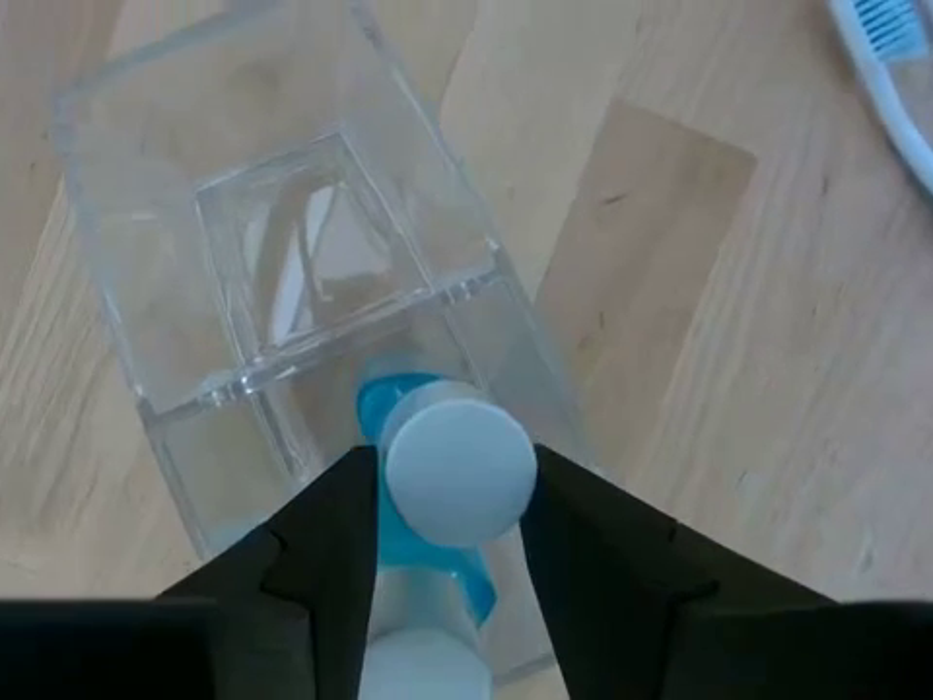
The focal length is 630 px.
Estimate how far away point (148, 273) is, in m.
0.173
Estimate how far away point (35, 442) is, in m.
0.175
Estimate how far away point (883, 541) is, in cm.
19.3
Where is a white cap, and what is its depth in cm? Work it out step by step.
Position in the image: (455, 446)
Edges: (409, 524), (498, 409)
Span in pixels = √((498 - 409)² + (524 - 409)²) = 145 px
Real span ≈ 2.1 cm
Distance from the camera = focal length · real span / span in pixels = 630 · 2.1 / 145 = 9.1 cm
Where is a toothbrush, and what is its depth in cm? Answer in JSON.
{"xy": [871, 41], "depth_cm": 17.6}
